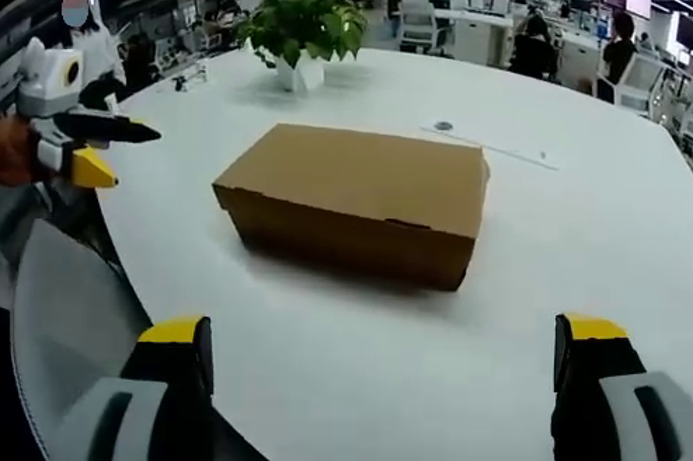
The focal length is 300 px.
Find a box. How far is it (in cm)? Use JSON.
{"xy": [376, 203], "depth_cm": 27.9}
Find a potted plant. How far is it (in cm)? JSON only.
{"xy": [302, 28], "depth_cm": 65.9}
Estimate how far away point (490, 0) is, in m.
4.35
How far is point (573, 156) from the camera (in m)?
0.51
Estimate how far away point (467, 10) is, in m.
4.67
